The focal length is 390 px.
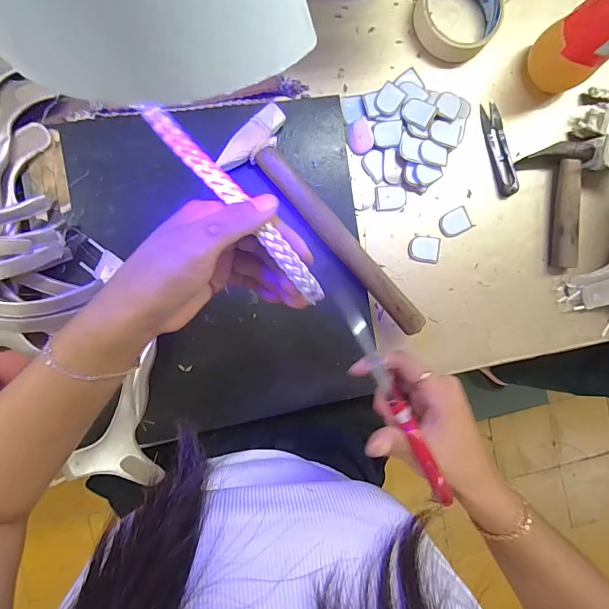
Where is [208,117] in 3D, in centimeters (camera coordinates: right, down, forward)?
(-9.4, -18.2, 37.1)

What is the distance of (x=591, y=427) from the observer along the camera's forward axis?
1.234m

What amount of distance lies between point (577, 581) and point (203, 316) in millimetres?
358

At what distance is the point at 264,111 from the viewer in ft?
1.149

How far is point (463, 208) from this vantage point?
16.55 inches

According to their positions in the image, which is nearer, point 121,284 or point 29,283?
point 121,284

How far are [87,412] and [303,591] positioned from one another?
0.178m

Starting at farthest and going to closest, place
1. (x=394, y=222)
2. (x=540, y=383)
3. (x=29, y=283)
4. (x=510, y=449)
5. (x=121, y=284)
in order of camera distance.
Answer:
1. (x=510, y=449)
2. (x=540, y=383)
3. (x=394, y=222)
4. (x=29, y=283)
5. (x=121, y=284)

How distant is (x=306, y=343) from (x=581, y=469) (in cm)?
128.9

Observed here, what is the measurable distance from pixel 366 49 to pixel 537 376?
83.5 centimetres

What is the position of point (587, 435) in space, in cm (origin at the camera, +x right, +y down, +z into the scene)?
(86.8, 40.3, 123.5)

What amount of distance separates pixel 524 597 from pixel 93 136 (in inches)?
21.21

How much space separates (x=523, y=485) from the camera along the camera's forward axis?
1213mm

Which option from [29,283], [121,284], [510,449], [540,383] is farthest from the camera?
[510,449]

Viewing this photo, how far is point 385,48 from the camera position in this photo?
408 millimetres

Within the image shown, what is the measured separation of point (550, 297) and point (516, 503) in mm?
237

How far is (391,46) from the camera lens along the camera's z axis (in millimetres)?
409

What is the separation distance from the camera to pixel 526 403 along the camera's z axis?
117.1cm

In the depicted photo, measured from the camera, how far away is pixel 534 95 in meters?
0.432

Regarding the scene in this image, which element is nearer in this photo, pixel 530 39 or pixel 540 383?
pixel 530 39

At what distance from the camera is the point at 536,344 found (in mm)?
434

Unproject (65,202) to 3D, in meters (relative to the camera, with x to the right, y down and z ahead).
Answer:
(-0.220, -0.094, 0.348)

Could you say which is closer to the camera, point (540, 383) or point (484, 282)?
point (484, 282)
